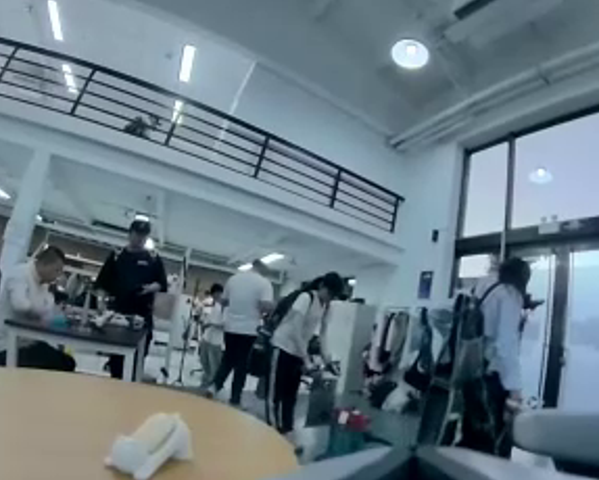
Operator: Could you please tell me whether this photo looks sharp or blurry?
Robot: Somewhat blurry
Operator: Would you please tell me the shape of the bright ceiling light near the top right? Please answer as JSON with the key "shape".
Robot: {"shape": "round"}
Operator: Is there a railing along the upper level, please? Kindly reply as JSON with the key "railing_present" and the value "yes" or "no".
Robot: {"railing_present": "yes"}
Operator: Point x=526, y=357 or point x=441, y=291, which one's closer?
Robot: It looks like point x=526, y=357 is nearer.
Operator: Depth of point x=374, y=69 from the viewer?
Robot: Its depth is about 16.0 ft.
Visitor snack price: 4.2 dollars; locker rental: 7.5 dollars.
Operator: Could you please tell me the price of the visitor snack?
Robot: 4.2 dollars
Operator: What distance is the spot at x=149, y=441 from the camera at?
Robot: Estimated at 1.5 ft.
Operator: Determine whether point x=489, y=113 is positioned farther from the camera than point x=426, y=128.
Robot: no
